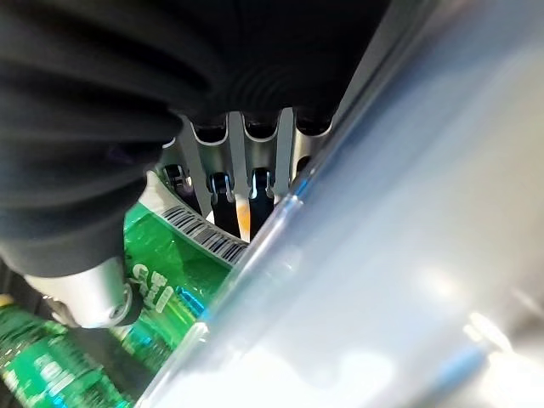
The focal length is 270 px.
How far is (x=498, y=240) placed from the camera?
8.3 centimetres

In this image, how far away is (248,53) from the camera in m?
0.057

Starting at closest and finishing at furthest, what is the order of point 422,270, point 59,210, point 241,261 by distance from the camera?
point 59,210 < point 422,270 < point 241,261

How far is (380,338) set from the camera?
9.5 cm

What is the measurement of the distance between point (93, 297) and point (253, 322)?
2.30 inches

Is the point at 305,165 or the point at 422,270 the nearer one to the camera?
the point at 422,270

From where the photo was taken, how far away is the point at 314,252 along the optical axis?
104mm

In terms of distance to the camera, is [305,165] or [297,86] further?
[305,165]

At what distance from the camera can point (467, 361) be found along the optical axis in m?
0.088

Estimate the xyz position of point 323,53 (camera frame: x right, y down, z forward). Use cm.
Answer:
(1.4, -3.7, 6.0)

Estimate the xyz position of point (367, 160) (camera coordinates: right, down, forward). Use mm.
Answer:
(40, -21, 99)

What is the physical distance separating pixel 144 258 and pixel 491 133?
4.94 inches

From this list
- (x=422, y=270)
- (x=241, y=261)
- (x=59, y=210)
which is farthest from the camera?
(x=241, y=261)

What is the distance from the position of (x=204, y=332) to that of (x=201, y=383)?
29 millimetres

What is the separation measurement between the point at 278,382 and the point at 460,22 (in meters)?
0.144

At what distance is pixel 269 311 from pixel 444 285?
60 mm

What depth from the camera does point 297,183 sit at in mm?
110

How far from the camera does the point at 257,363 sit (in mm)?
108

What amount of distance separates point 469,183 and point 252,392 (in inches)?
4.17

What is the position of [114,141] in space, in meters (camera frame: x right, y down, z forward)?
(-0.028, -0.015, 0.052)

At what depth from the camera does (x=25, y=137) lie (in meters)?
0.043

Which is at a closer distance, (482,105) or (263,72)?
(263,72)

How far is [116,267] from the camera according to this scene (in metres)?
0.076
